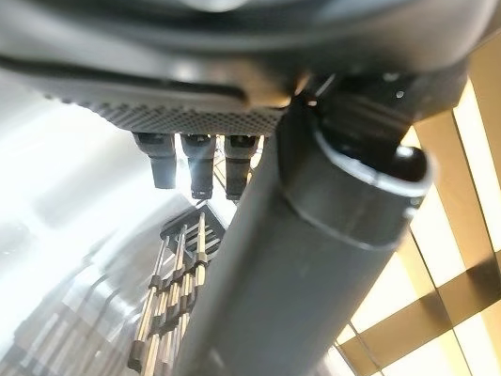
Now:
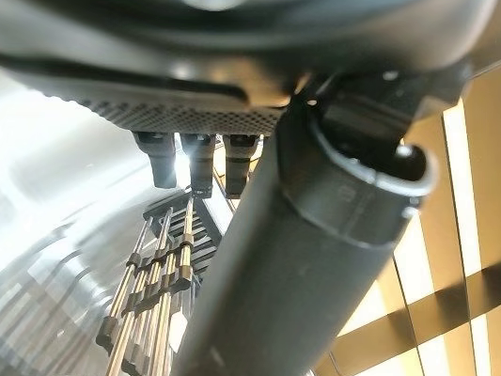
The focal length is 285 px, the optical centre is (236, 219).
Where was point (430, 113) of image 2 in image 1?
on the gripper
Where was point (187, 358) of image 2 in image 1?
on the gripper
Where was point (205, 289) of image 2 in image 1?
on the gripper
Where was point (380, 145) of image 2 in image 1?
on the gripper
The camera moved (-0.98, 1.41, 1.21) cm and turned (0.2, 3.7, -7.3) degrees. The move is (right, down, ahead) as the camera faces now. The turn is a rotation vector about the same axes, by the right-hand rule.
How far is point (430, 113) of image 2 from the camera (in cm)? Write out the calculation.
Same point in image 1: it moves with the camera, so can't triangulate
Depth by eye ≈ 5.2 cm
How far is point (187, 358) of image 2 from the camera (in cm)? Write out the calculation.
Same point in image 1: it moves with the camera, so can't triangulate
Depth by eye ≈ 7.4 cm
